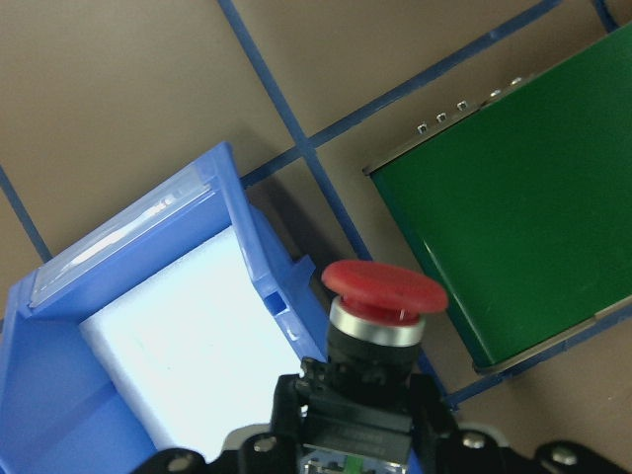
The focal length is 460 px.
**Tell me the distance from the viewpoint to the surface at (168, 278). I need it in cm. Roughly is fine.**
It's roughly 37 centimetres from the lens.

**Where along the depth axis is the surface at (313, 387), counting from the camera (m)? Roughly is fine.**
Maybe 0.15 metres.

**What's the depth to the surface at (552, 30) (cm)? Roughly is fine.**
It's roughly 34 centimetres from the lens.

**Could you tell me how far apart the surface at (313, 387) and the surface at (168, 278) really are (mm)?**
Around 256 millimetres, point to point.

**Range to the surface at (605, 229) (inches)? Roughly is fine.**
It's about 11 inches away.

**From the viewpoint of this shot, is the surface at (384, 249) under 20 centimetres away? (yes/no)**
no

